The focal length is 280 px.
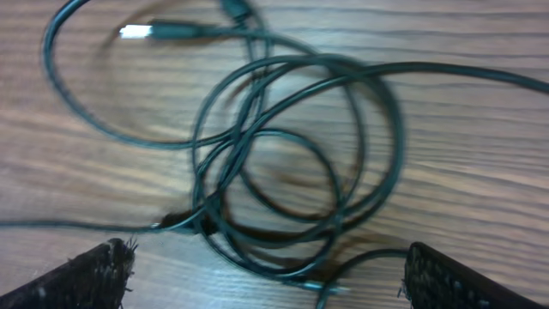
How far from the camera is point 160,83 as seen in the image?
0.579ft

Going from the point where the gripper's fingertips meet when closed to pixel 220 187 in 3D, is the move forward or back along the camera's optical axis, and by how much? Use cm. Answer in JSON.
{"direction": "forward", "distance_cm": 8.7}

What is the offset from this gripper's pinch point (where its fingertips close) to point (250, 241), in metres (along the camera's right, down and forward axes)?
(-0.014, 0.024, 0.090)

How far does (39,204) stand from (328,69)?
215mm

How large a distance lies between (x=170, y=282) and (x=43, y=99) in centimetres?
15.0

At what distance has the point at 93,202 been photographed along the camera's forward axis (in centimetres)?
18.9

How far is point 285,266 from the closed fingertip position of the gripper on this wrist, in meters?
0.10

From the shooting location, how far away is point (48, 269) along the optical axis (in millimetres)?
198

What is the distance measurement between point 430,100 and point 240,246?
15.3 cm

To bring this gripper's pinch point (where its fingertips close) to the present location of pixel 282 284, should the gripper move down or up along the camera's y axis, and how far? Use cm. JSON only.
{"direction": "down", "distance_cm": 5.5}

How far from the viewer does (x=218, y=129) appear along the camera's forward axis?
178 millimetres

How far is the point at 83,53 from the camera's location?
176mm

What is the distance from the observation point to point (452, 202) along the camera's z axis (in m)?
0.18

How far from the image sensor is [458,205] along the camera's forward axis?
178 millimetres

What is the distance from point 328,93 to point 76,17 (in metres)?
0.17

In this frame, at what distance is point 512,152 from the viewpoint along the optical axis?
17.2 centimetres

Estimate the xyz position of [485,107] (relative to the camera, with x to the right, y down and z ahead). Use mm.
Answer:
(131, -28, 169)

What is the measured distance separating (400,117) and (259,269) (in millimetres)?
134

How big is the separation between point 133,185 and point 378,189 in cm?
16.2

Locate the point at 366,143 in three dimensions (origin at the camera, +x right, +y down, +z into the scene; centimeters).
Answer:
(6.0, -0.6, 17.5)

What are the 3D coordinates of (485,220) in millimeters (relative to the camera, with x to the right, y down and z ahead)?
(138, 43, 178)

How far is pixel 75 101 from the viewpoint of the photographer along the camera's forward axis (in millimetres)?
180
